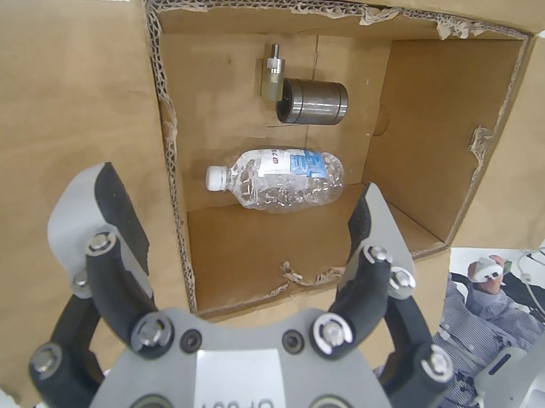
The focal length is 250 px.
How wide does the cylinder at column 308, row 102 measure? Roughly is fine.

My estimate is 5 cm.

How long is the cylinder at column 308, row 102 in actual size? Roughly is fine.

8 cm, roughly.

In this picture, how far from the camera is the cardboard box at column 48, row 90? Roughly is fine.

Looks like 10 cm.

